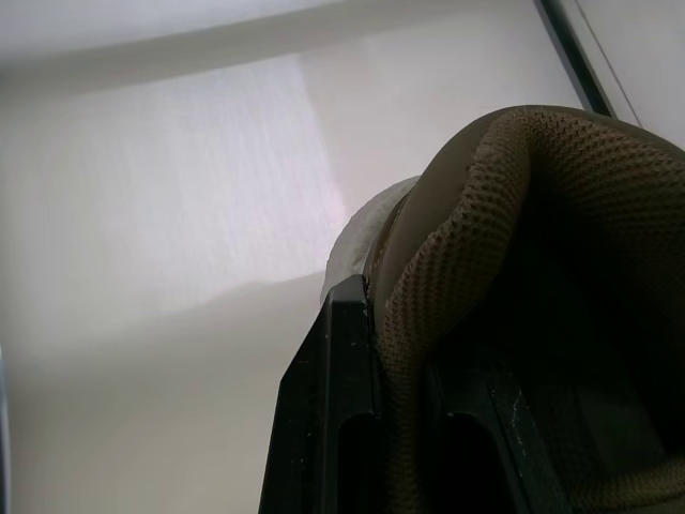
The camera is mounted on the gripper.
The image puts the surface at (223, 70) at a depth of 802mm.
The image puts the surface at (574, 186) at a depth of 69mm.
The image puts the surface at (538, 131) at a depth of 69mm.
